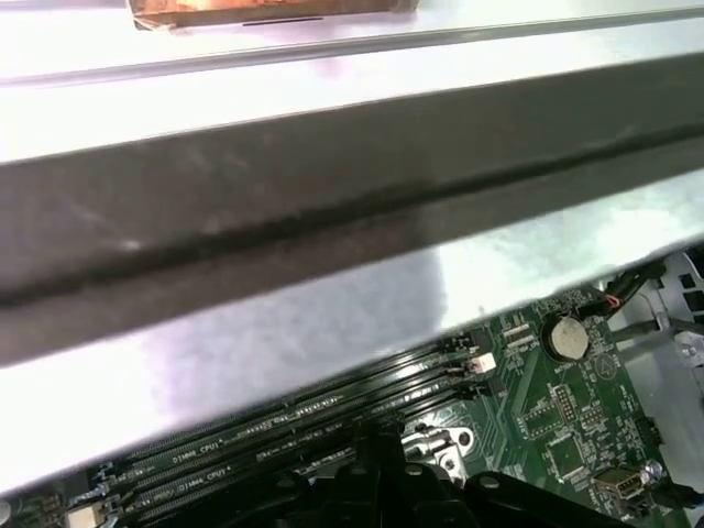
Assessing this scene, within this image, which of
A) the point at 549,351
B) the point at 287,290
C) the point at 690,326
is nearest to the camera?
the point at 287,290

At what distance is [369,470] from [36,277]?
94mm

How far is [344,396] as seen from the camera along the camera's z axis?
175 mm

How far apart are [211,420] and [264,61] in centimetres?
23.5

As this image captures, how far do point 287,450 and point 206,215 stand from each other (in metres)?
0.16

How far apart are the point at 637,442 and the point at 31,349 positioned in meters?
0.25

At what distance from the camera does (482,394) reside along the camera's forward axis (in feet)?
0.58

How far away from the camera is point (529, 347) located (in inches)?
8.04

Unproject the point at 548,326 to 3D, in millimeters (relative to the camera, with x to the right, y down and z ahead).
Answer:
(94, 27, 206)

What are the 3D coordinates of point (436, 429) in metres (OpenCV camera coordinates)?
(0.036, 0.067, 0.181)

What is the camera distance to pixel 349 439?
17.2 cm

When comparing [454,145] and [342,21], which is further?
[342,21]

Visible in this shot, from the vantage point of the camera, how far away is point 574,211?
0.04 metres

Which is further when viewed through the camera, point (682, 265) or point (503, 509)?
point (682, 265)

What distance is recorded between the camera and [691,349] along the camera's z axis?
0.24 meters

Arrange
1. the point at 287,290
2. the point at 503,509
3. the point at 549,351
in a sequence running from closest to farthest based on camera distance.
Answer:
1. the point at 287,290
2. the point at 503,509
3. the point at 549,351

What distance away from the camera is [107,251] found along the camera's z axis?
0.03 m

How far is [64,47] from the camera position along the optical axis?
200mm

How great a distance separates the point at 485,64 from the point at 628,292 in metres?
0.15

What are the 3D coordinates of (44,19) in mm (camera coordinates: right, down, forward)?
(-143, -117, 201)

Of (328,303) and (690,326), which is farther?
(690,326)

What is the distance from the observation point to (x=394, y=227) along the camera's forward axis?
0.03 m

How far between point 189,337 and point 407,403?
16.6cm
